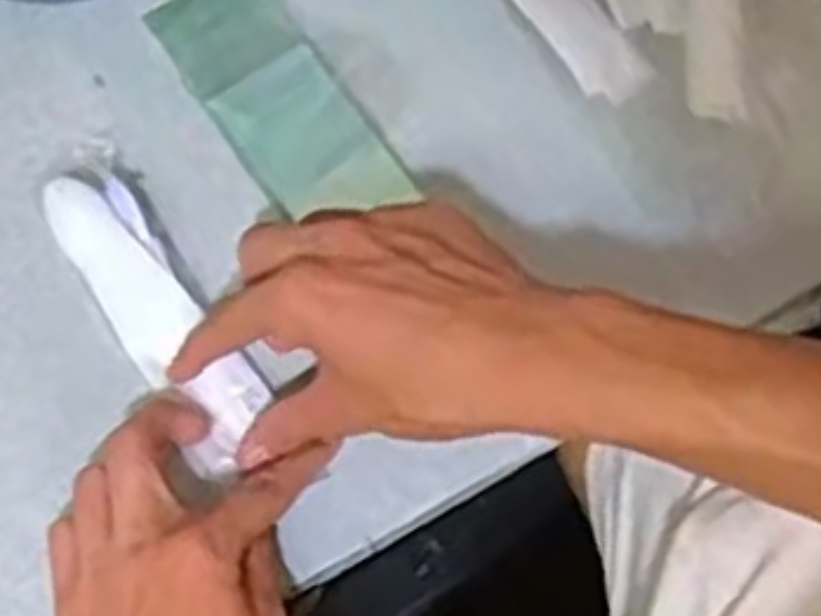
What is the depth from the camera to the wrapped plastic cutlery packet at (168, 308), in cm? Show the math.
Edges: (56, 175), (236, 471)
Actual size across the line of sight ≈ 14.8 cm
Size in the image = √((236 − 56)² + (471 − 175)²) = 346 px
Focal length ≈ 1380 px
Depth = focal length × actual size / size in the image = 1380 × 14.8 / 346 = 59.0 cm
